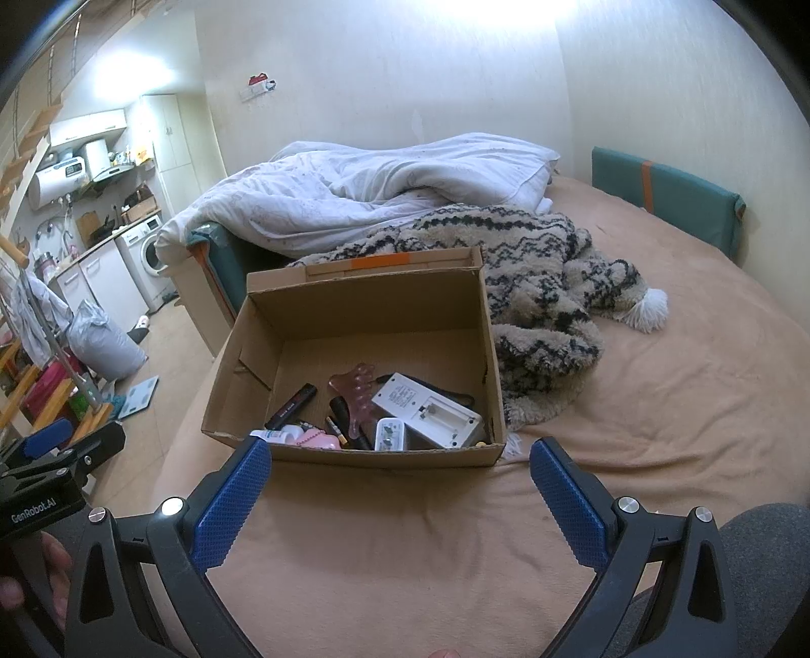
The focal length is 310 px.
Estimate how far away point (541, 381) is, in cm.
32.8
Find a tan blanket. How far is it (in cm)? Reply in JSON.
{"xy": [341, 590], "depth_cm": 20.6}
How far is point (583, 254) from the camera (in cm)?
49.4
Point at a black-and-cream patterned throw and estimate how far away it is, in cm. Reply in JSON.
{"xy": [547, 277], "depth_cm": 40.4}
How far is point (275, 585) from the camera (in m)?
0.209
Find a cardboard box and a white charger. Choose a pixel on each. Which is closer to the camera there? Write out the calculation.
Cardboard box: at (409, 314), depth ≈ 37.4 cm
White charger: at (431, 414), depth ≈ 30.0 cm
Comparison: 30.0 < 37.4
Answer: white charger
